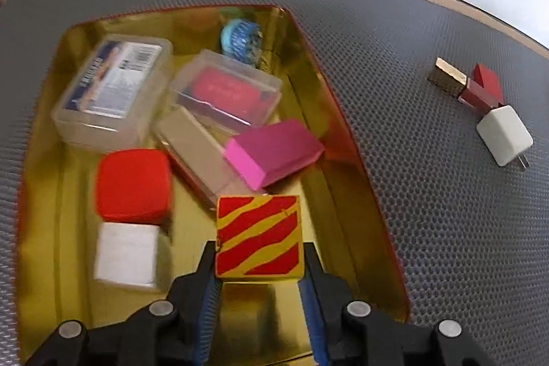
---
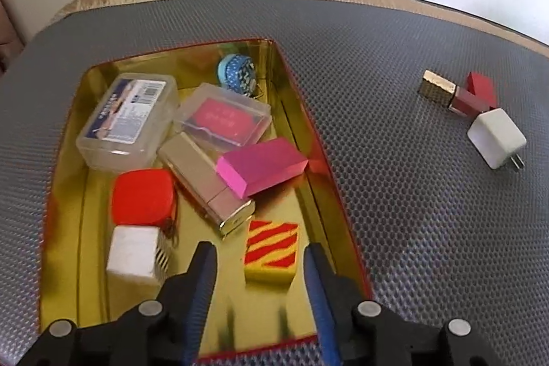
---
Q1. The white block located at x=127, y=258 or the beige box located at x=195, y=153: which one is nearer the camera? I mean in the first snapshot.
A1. the white block

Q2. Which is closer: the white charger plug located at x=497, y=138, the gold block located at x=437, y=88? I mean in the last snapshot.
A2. the white charger plug

